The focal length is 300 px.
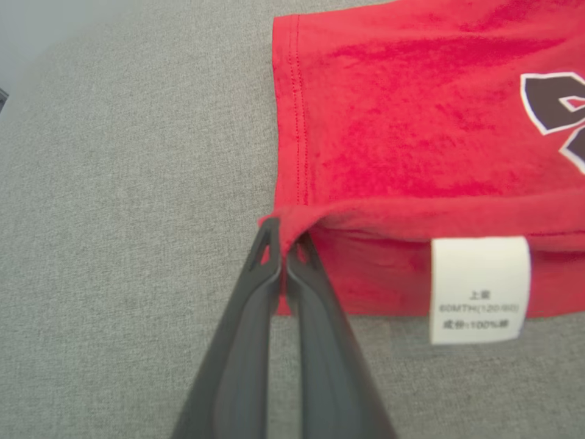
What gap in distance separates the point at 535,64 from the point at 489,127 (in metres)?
0.054

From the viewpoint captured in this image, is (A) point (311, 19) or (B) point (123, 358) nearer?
(B) point (123, 358)

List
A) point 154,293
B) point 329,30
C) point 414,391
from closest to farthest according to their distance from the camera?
point 414,391
point 154,293
point 329,30

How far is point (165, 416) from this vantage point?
145 millimetres

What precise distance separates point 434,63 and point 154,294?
21.7 centimetres

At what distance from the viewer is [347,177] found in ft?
0.548

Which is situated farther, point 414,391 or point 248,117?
point 248,117

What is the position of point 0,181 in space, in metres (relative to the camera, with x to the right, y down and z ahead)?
(-0.253, -0.033, 0.231)

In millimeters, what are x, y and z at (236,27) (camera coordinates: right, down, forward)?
(-46, -161, 238)

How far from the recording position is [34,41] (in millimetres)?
561

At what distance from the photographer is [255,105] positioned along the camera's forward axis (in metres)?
0.199

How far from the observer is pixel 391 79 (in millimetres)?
184

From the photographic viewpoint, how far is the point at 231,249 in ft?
0.546

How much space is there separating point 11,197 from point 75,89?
0.111 meters

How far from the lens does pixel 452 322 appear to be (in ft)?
0.296

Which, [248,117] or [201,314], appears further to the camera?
[248,117]

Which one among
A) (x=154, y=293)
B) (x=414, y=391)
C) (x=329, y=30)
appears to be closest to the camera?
(x=414, y=391)

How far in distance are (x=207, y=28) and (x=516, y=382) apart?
0.313 m

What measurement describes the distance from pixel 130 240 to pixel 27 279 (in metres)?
0.081

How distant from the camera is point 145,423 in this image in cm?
14.6

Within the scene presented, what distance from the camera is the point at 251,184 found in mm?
178

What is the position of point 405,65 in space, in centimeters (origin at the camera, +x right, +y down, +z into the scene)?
(7.0, -9.6, 18.5)

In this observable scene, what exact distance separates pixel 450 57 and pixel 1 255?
335 mm
